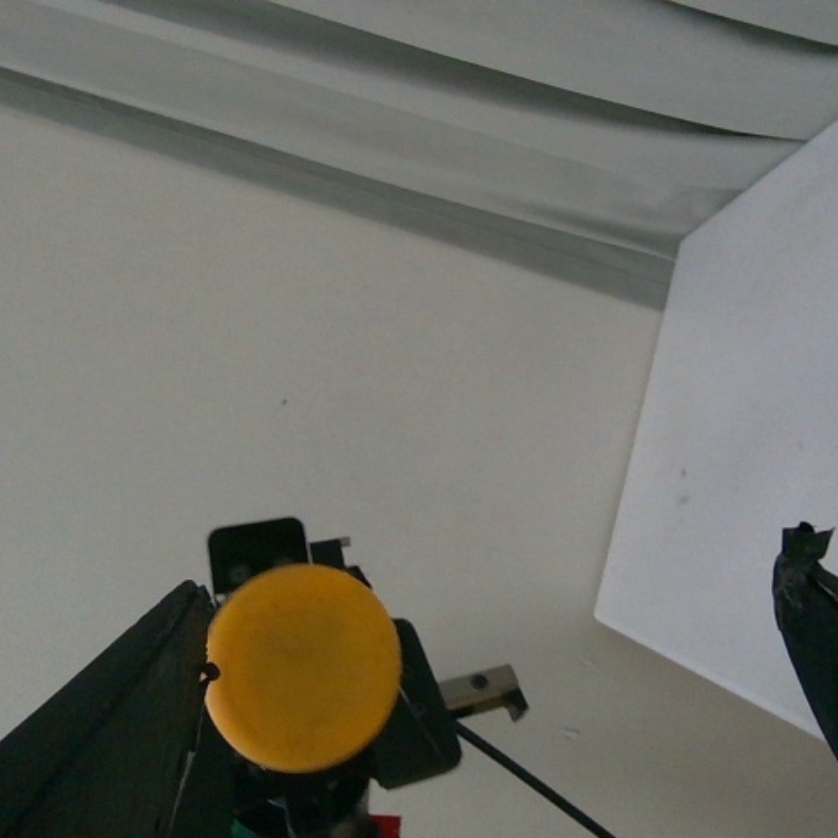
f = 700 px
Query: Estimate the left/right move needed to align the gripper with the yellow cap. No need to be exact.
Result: My estimate is 1 in to the left.
